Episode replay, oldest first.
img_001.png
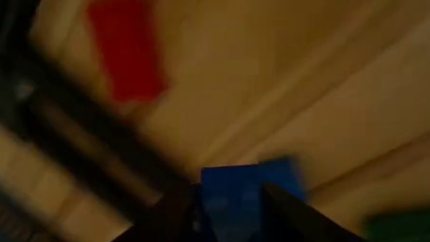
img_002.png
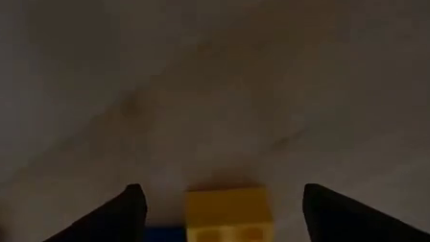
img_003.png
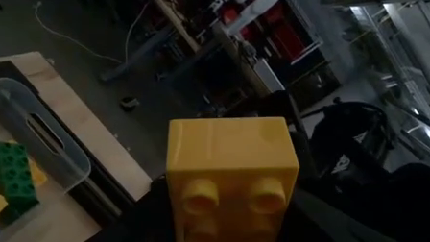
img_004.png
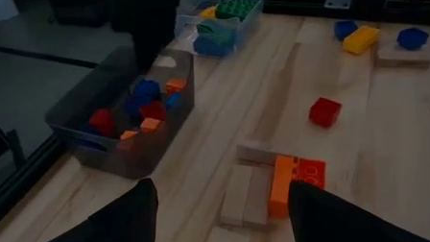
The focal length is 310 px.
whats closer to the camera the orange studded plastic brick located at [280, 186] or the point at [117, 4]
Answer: I'd say the point at [117, 4].
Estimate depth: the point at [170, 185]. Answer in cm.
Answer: I'd say 38.4 centimeters.
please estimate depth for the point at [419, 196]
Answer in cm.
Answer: The depth is 34.8 centimeters.
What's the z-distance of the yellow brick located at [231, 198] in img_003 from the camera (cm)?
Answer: Roughly 8.1 centimeters.
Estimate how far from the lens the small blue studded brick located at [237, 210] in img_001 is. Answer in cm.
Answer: The small blue studded brick located at [237, 210] in img_001 sits about 10.2 centimeters away.
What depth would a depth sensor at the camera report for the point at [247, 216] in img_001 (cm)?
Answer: Around 10.0 centimeters.
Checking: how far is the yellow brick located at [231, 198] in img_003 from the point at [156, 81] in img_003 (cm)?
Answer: My estimate is 317.0 centimeters.
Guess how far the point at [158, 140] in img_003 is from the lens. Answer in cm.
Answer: Its depth is about 257.8 centimeters.
